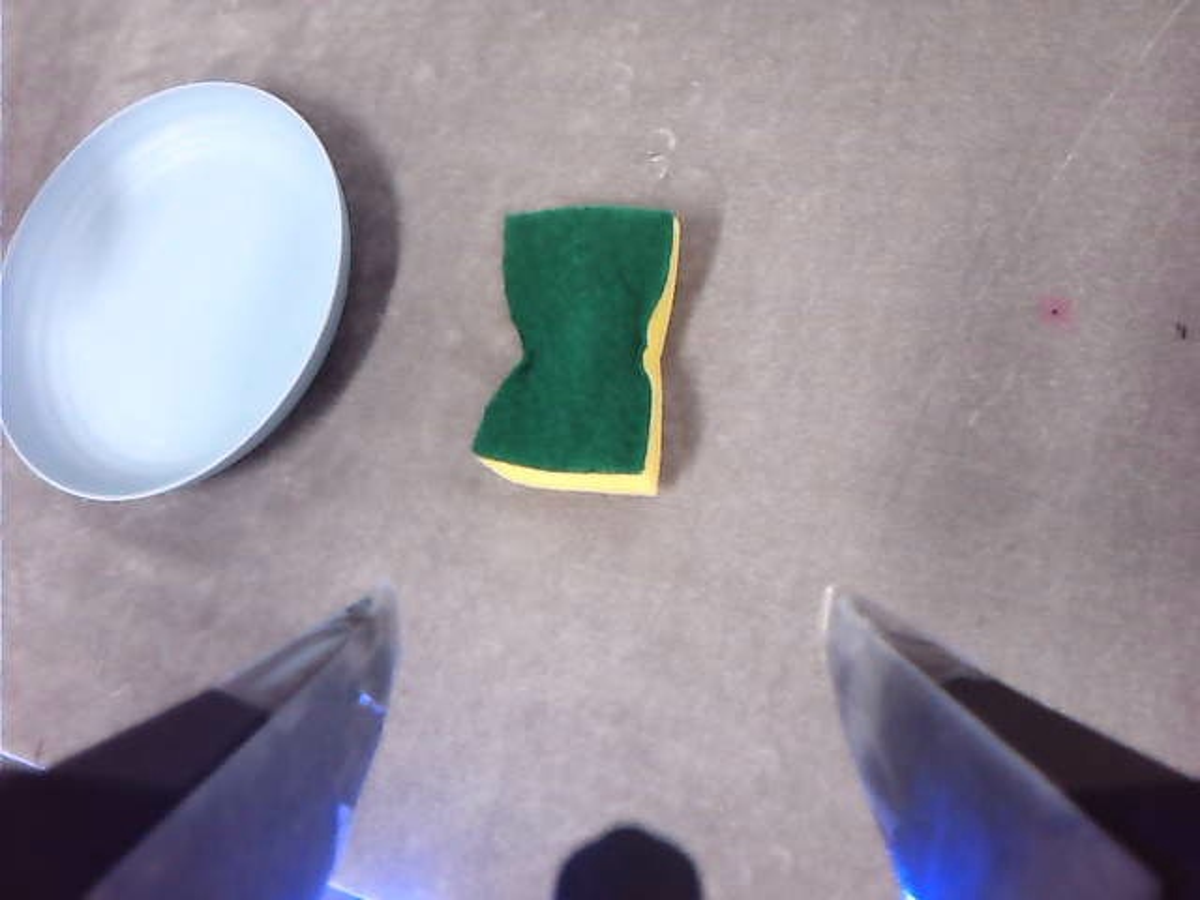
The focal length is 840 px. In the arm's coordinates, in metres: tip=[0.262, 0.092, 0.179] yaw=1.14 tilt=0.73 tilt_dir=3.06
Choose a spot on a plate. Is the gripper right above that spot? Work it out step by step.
Plate: pixel (171, 280)
Going straight down, the gripper lands at: (757, 670)
Gap right in the picture ≈ -0.271 m
Gap up in the picture ≈ 0.183 m
Picture right, in the arm's axes = (cos(yaw), sin(yaw)) = (cos(1.14), sin(1.14)) = (0.418, 0.909)
Picture up, in the arm's axes = (-sin(yaw), cos(yaw)) = (-0.909, 0.418)
Move = gap right × picture right + gap up × picture up = -0.271 × (0.418, 0.909) + 0.183 × (-0.909, 0.418) = (-0.280, -0.170) m
Target = tip + move = (0.262, 0.092) + (-0.280, -0.170) = (-0.018, -0.078) m
Length of the move = √((-0.280)² + (-0.170)²) = 0.328 m
Lined up (within 0.02 m)? 0.328 ≥ 0.02, so no
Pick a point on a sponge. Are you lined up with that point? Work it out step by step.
Sponge: pixel (576, 336)
Going straight down, the gripper lands at: (757, 670)
Gap right in the picture ≈ -0.055 m
Gap up in the picture ≈ 0.115 m
Picture right, in the arm's axes = (cos(yaw), sin(yaw)) = (cos(1.14), sin(1.14)) = (0.418, 0.909)
Picture up, in the arm's axes = (-sin(yaw), cos(yaw)) = (-0.909, 0.418)
Move = gap right × picture right + gap up × picture up = -0.055 × (0.418, 0.909) + 0.115 × (-0.909, 0.418) = (-0.128, -0.002) m
Target = tip + move = (0.262, 0.092) + (-0.128, -0.002) = (0.134, 0.090) m
Length of the move = √((-0.128)² + (-0.002)²) = 0.128 m
Lined up (within 0.02 m)? 0.128 ≥ 0.02, so no
